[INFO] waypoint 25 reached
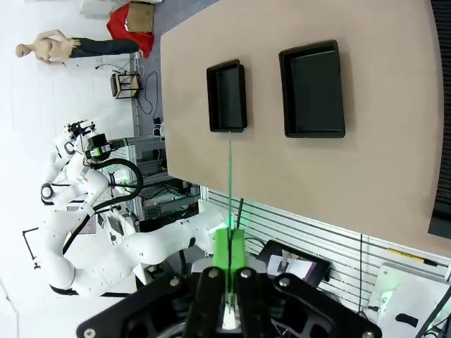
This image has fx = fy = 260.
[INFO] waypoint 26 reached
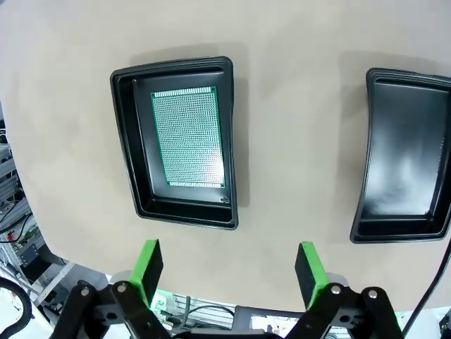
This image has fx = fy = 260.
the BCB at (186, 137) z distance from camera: 28.8 cm.
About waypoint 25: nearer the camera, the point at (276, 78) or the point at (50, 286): The point at (276, 78).
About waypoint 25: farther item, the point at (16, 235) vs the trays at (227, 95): The point at (16, 235).
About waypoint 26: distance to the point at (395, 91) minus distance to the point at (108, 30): -4.3 cm.
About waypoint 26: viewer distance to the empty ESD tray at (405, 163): 23.6 cm.
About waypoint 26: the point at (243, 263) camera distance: 35.2 cm.
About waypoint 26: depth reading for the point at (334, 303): 8.3 cm.
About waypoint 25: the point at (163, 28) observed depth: 254.6 cm.
